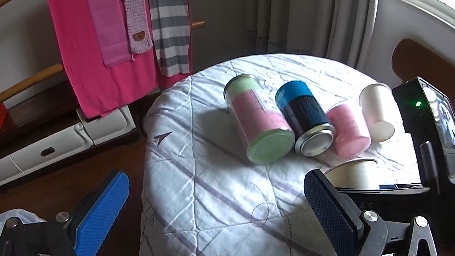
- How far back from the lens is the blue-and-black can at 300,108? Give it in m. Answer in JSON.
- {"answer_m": 0.28}
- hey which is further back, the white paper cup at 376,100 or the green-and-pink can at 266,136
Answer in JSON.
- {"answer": "white paper cup"}
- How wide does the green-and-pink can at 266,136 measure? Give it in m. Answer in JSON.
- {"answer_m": 0.06}
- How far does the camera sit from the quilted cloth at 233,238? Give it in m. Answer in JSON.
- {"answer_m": 0.20}
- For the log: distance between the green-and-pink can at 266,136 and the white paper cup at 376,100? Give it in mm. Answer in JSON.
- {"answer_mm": 227}
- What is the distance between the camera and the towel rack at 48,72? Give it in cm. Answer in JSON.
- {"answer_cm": 77}
